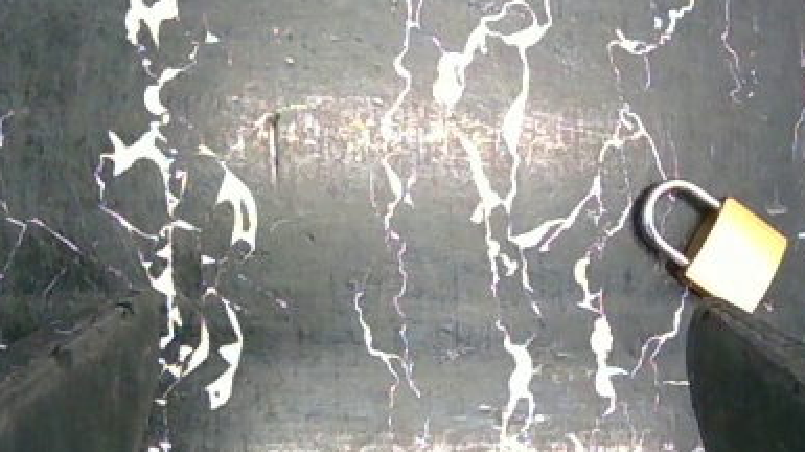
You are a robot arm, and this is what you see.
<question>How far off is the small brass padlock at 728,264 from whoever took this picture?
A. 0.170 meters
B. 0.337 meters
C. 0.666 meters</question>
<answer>B</answer>
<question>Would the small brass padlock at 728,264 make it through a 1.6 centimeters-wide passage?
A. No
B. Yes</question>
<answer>A</answer>
